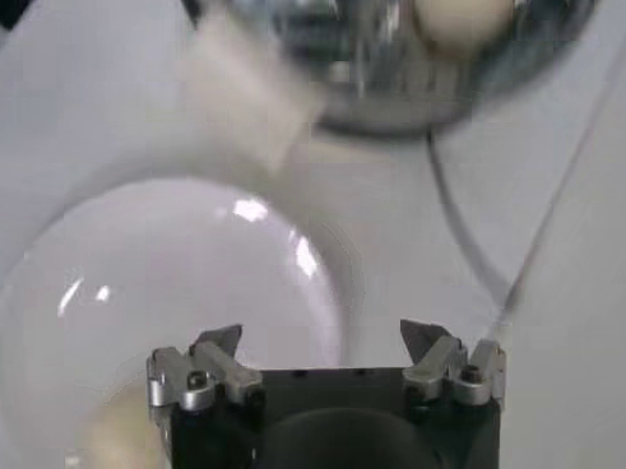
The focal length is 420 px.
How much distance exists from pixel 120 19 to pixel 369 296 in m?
0.38

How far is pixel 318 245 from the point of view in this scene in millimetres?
455

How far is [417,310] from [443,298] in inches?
1.37

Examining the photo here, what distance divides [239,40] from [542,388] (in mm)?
526

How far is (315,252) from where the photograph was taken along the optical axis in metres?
0.43

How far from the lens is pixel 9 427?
1.190ft

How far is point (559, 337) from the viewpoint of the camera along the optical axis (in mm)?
526

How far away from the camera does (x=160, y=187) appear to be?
0.39 metres

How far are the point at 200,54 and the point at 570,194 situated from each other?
0.50 meters

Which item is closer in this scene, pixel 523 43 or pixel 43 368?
pixel 523 43

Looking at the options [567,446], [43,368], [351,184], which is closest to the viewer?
[43,368]

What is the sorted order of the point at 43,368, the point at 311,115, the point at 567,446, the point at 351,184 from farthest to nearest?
the point at 567,446
the point at 351,184
the point at 43,368
the point at 311,115

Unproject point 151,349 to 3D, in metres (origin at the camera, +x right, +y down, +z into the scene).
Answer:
(-0.157, 0.112, 0.403)

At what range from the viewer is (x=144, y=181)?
0.39m

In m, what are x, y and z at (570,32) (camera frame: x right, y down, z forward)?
(0.179, -0.141, 0.293)

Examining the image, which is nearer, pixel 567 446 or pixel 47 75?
pixel 47 75

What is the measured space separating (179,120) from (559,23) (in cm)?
33.5

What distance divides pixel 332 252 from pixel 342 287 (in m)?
0.04

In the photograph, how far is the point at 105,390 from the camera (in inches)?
15.33

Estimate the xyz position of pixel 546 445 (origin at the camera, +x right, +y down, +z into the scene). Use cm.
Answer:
(29.1, 26.3, 51.4)

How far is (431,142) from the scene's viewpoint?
494mm

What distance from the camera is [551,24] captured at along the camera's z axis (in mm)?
298

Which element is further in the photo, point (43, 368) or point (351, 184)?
point (351, 184)
